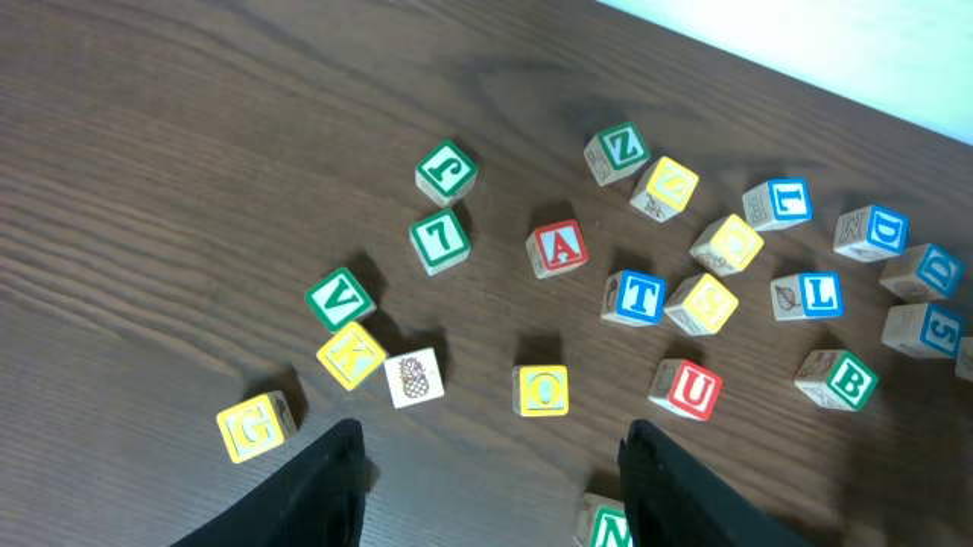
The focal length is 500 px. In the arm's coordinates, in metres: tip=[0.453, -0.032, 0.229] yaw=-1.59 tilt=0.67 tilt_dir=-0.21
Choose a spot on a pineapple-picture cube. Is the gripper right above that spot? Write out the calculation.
Pineapple-picture cube: pixel (411, 369)
Going straight down, the gripper lands at: (437, 397)
Error right in the image ~ -0.015 m
Error up in the image ~ 0.016 m
Image right, in the arm's axes = (cos(yaw), sin(yaw)) = (cos(-1.59), sin(-1.59)) = (-0.019, -1.000)
Image up, in the arm's axes = (-sin(yaw), cos(yaw)) = (1.000, -0.019)
Move = error right * image right + error up * image up = -0.015 * (-0.019, -1.000) + 0.016 * (1.000, -0.019) = (0.016, 0.015) m
Goal = tip + move = (0.453, -0.032) + (0.016, 0.015) = (0.469, -0.017) m
Length of the move = sqrt(0.016**2 + 0.015**2) = 0.022 m
Lined up (within 0.02 m)? 0.022 >= 0.02, so no
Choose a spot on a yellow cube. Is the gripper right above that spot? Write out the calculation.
Yellow cube: pixel (353, 354)
Going straight down, the gripper lands at: (437, 397)
Error right in the image ~ -0.049 m
Error up in the image ~ 0.024 m
Image right, in the arm's axes = (cos(yaw), sin(yaw)) = (cos(-1.59), sin(-1.59)) = (-0.019, -1.000)
Image up, in the arm's axes = (-sin(yaw), cos(yaw)) = (1.000, -0.019)
Move = error right * image right + error up * image up = -0.049 * (-0.019, -1.000) + 0.024 * (1.000, -0.019) = (0.025, 0.049) m
Goal = tip + move = (0.453, -0.032) + (0.025, 0.049) = (0.478, 0.017) m
Length of the move = sqrt(0.025**2 + 0.049**2) = 0.055 m
Lined up (within 0.02 m)? 0.055 >= 0.02, so no
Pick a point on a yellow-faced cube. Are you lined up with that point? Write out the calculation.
Yellow-faced cube: pixel (727, 245)
Going straight down, the gripper lands at: (437, 397)
Error right in the image ~ 0.193 m
Error up in the image ~ 0.101 m
Image right, in the arm's axes = (cos(yaw), sin(yaw)) = (cos(-1.59), sin(-1.59)) = (-0.019, -1.000)
Image up, in the arm's axes = (-sin(yaw), cos(yaw)) = (1.000, -0.019)
Move = error right * image right + error up * image up = 0.193 * (-0.019, -1.000) + 0.101 * (1.000, -0.019) = (0.097, -0.195) m
Goal = tip + move = (0.453, -0.032) + (0.097, -0.195) = (0.550, -0.227) m
Length of the move = sqrt(0.097**2 + (-0.195)**2) = 0.218 m
Lined up (within 0.02 m)? 0.218 >= 0.02, so no
